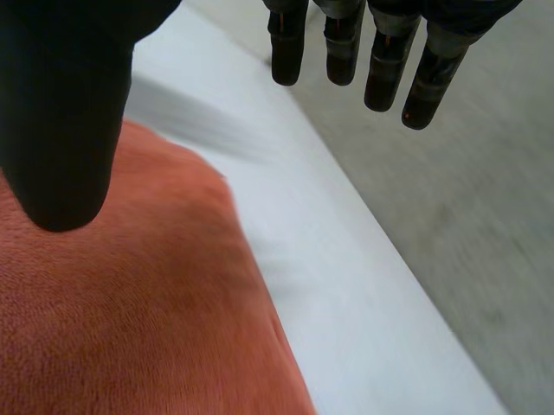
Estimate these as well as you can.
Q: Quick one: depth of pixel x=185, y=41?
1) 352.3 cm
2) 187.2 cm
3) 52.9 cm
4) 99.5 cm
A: 3) 52.9 cm
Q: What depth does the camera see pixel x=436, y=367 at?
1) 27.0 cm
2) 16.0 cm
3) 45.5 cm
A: 3) 45.5 cm
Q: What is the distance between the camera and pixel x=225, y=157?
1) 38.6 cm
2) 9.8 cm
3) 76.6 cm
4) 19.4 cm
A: 1) 38.6 cm
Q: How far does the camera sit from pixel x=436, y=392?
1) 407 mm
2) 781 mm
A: 1) 407 mm
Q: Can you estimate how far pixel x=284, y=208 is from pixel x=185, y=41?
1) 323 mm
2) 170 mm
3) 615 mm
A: 1) 323 mm
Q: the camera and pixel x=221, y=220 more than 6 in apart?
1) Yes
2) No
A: 1) Yes
